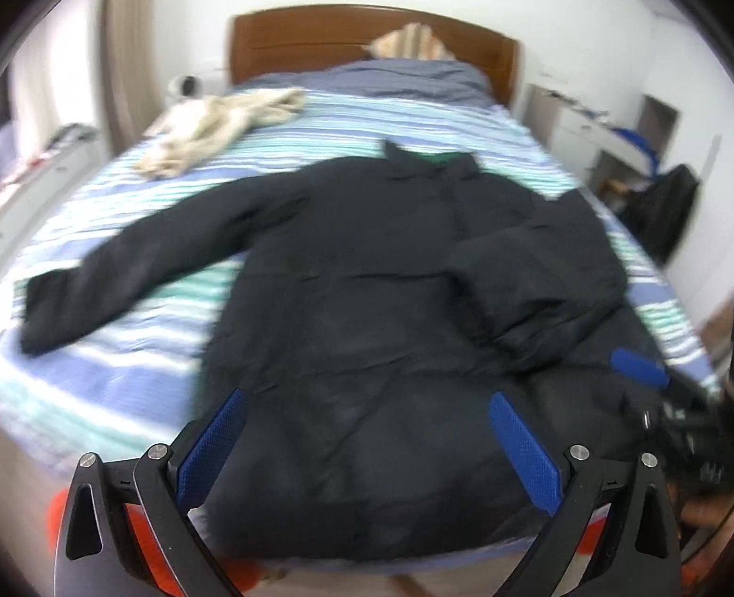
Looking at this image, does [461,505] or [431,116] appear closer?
[461,505]

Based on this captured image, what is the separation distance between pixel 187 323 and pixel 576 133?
2046 millimetres

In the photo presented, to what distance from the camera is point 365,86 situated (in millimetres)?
1150

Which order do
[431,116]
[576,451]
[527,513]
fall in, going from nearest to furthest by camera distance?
1. [576,451]
2. [527,513]
3. [431,116]

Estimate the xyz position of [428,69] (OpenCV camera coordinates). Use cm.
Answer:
(31.6, -118.0, 114.2)

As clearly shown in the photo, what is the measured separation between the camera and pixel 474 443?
157 millimetres

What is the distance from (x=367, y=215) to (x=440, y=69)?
55.04 inches

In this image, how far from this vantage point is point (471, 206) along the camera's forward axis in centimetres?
40.7

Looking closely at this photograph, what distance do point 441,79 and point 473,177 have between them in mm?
1138

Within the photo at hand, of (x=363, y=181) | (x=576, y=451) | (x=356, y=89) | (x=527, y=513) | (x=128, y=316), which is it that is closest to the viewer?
(x=576, y=451)

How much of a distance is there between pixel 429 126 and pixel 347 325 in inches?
34.12

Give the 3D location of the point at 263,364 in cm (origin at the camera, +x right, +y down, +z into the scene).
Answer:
(-7.3, 4.6, 19.4)

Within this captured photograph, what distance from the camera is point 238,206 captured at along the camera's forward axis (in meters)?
0.32

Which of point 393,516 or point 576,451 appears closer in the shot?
point 576,451

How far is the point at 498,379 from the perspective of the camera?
0.629ft

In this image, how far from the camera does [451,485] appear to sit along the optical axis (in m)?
0.14

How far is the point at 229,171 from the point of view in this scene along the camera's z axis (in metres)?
0.45

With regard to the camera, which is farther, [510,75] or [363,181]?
[510,75]

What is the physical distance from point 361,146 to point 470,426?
61.1 cm

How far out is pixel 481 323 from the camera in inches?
8.97

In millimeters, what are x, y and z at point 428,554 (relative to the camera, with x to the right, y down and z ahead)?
(37, 153, 123)

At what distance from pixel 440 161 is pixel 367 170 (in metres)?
0.16

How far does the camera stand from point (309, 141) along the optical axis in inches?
23.38
